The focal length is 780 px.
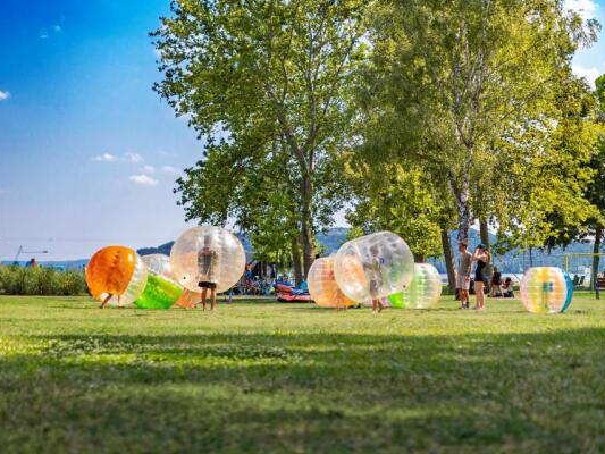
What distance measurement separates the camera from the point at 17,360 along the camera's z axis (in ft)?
26.6

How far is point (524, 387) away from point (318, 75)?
38.3 metres

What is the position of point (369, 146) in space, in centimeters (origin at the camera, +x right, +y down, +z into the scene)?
(302, -360, 3507)

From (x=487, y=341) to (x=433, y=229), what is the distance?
4010 cm

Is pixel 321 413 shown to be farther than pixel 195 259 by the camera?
No

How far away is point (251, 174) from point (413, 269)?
23368mm

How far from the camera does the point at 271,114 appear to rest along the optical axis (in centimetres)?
4056

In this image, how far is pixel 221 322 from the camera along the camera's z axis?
48.1 ft

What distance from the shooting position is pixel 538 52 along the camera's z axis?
34.4 m

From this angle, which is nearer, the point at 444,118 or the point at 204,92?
the point at 444,118

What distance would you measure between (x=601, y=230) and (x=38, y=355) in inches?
2090

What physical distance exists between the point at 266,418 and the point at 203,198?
36.0 m

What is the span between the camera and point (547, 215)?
49.2 meters

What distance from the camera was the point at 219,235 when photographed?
21620 millimetres

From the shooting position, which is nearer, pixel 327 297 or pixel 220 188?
pixel 327 297

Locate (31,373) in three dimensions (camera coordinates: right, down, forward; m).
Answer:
(-2.45, 1.33, 7.03)

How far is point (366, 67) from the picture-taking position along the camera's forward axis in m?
36.3

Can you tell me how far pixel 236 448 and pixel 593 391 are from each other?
3.23m

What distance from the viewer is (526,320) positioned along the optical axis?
1508cm

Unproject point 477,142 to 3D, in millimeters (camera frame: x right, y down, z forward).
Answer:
(7774, -3761, 34642)

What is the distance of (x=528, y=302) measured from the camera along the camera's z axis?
1992 cm

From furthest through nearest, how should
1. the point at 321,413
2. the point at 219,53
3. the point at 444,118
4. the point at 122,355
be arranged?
1. the point at 219,53
2. the point at 444,118
3. the point at 122,355
4. the point at 321,413

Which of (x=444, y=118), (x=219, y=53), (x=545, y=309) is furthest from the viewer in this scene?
(x=219, y=53)
